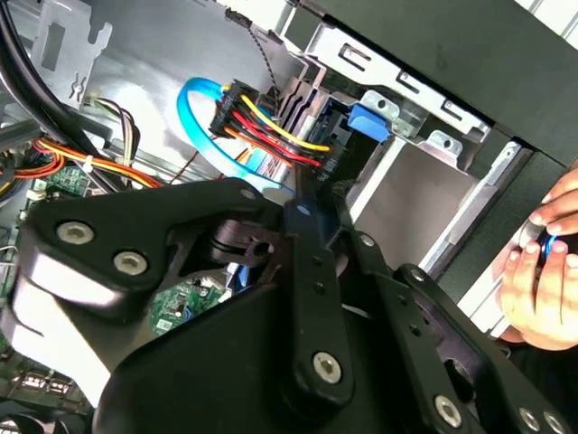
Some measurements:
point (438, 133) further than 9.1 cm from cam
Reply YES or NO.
YES
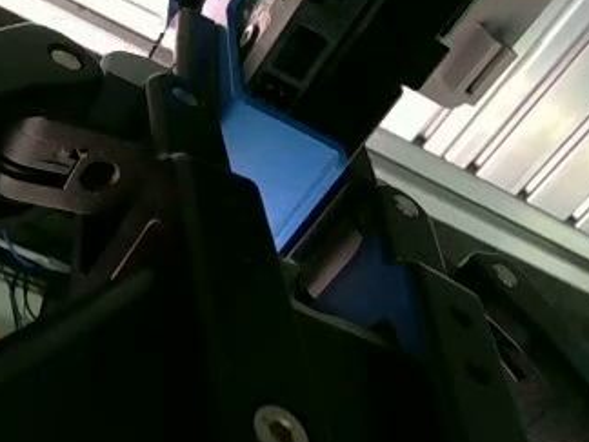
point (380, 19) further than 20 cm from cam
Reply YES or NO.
NO
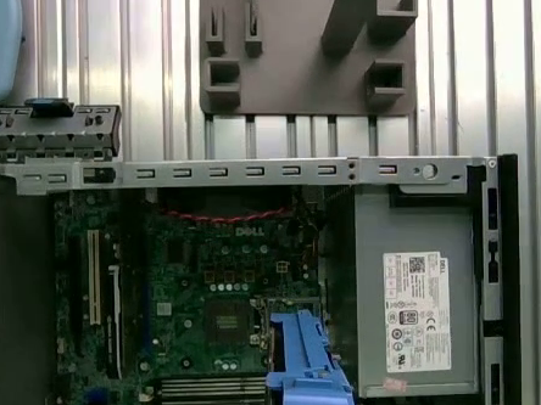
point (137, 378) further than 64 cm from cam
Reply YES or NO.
NO
